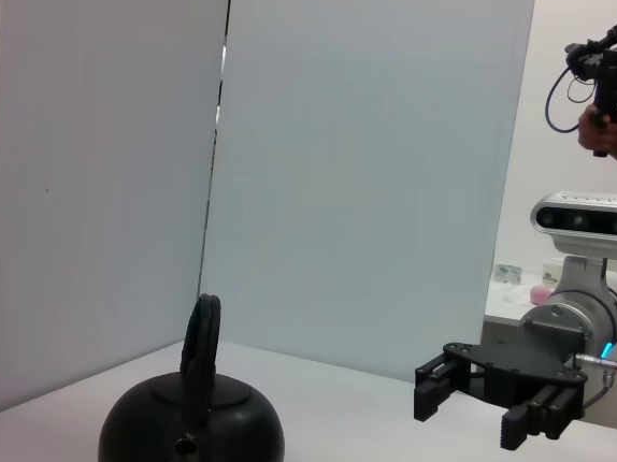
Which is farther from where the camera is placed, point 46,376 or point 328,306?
point 328,306

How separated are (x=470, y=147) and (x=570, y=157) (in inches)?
67.05

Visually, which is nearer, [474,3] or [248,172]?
[474,3]

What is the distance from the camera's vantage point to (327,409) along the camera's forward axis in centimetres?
71.2

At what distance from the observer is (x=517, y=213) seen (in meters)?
2.414

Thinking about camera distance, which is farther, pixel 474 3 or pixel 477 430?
pixel 474 3

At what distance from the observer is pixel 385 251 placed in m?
0.854

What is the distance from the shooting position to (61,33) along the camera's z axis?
60.6cm

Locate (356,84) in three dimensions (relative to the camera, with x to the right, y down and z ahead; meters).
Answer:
(0.062, -0.190, 0.853)

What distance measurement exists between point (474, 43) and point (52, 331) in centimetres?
58.6

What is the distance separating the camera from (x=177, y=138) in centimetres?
81.6

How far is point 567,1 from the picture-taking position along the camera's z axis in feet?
7.874

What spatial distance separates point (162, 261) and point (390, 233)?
294mm

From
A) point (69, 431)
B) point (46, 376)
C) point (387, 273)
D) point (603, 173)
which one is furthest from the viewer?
point (603, 173)

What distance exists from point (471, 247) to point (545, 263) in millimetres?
1650

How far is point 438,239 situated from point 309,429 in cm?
31.0

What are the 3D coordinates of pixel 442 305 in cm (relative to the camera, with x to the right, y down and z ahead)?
(17.1, 9.6, 83.9)

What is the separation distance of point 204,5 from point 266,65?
0.356 feet

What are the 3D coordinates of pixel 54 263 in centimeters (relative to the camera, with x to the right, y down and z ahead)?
(-25.0, 3.2, 64.2)

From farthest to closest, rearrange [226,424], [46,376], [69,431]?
[46,376] → [69,431] → [226,424]

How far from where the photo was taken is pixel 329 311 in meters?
0.882

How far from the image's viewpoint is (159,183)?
794mm

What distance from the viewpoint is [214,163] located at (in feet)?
2.991
